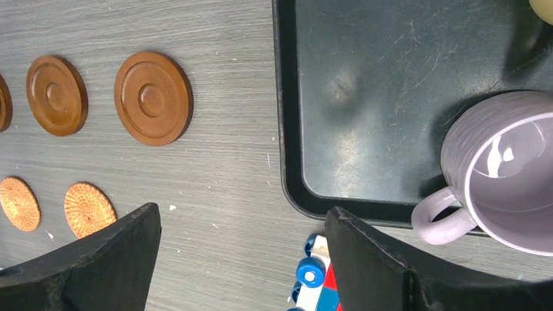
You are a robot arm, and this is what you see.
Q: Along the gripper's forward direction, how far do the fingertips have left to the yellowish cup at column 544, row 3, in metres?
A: 0.124 m
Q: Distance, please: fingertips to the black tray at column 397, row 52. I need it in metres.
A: 0.222 m
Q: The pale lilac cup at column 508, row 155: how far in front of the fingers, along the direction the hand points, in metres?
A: 0.099 m
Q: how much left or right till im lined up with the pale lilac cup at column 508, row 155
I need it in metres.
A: right by 0.216 m
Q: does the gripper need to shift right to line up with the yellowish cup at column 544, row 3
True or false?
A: true
